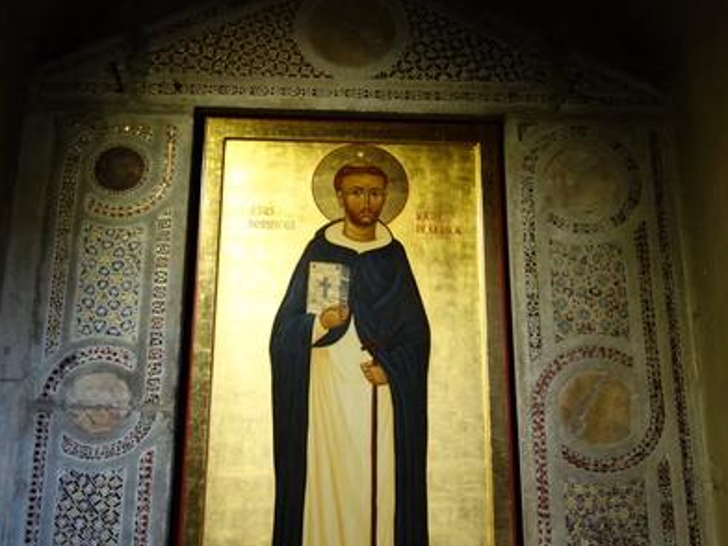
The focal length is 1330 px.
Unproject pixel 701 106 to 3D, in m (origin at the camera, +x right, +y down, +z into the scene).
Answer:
(1.15, -0.56, 4.53)

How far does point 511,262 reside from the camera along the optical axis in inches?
183

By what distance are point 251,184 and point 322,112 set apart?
383mm

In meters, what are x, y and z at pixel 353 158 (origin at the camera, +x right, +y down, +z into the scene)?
(-0.04, -0.41, 4.80)

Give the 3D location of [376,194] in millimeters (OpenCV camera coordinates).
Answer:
(43, -281, 4736)

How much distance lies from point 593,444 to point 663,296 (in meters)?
0.61

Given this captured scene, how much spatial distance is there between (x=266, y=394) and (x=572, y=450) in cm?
103

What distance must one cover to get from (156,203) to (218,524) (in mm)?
1171

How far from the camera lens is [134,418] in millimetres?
4333

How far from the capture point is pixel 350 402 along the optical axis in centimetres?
441

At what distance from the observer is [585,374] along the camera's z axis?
4484mm

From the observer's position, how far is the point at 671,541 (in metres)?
4.26

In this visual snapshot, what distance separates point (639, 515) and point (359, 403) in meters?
0.98

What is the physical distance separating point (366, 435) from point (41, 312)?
1176 millimetres

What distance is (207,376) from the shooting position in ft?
14.4

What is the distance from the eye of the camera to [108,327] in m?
4.47

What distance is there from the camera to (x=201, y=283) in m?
4.54

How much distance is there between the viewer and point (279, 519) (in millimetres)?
4240
